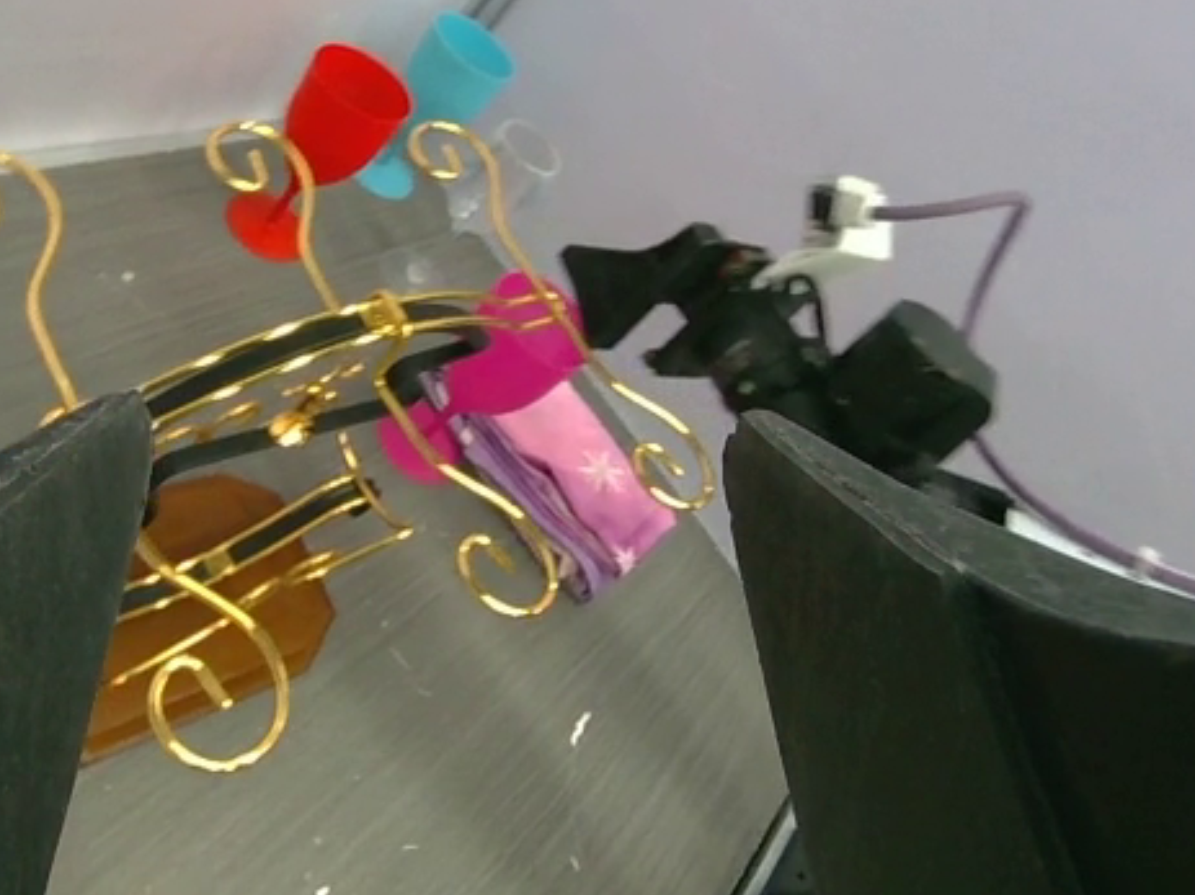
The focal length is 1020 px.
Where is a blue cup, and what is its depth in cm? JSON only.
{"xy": [458, 73], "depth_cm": 86.4}
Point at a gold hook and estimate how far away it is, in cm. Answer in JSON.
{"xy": [40, 274], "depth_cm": 65.5}
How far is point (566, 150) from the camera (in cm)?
101.2
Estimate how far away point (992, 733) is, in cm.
7.7
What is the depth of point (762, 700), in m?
0.84
